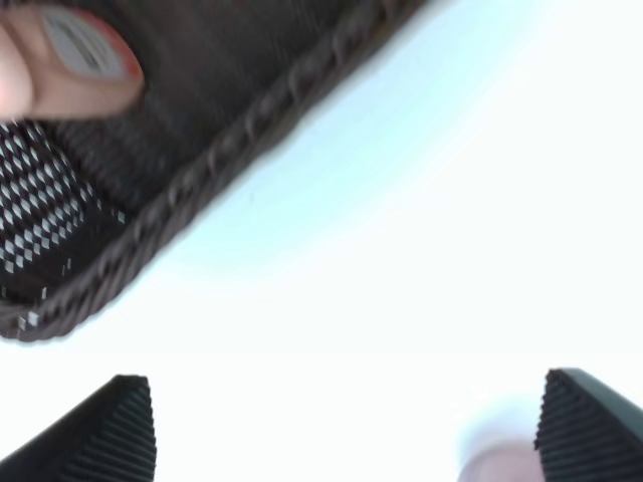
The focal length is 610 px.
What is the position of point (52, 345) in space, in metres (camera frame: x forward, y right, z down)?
(0.361, -0.156, 0.064)

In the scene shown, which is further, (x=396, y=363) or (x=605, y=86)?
(x=396, y=363)

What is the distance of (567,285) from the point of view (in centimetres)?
27.0

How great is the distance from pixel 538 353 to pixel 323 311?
0.10 m

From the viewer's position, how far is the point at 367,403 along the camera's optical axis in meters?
0.31

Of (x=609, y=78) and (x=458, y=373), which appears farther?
(x=458, y=373)

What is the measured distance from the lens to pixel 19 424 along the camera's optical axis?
381 millimetres

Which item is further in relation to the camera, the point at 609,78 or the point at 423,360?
the point at 423,360

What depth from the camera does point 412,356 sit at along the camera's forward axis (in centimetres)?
29.7

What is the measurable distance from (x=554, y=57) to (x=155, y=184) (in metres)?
0.20

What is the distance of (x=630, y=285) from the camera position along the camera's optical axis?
26.2 cm

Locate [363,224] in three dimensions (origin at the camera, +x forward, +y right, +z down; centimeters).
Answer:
(29.2, 2.1, -0.6)

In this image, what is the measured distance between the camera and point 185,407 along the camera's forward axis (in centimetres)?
34.2

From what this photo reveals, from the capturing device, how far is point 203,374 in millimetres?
334

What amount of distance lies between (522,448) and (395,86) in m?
0.18

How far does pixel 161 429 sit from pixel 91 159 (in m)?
0.15

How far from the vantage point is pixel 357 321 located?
30.2 cm
